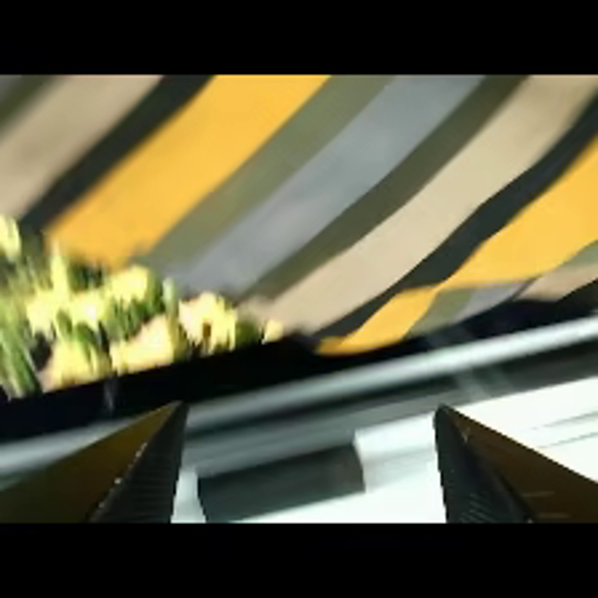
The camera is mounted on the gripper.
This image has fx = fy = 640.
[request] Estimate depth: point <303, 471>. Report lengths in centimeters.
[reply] approx. 37.9 centimeters
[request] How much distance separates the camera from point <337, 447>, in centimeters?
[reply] approx. 37.5 centimeters
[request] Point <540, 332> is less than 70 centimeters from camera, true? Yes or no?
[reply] yes
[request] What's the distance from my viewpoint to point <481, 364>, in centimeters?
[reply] approx. 36.7 centimeters
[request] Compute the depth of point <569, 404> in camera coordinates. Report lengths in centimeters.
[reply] approx. 39.5 centimeters
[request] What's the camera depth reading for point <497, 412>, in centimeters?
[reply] approx. 38.9 centimeters
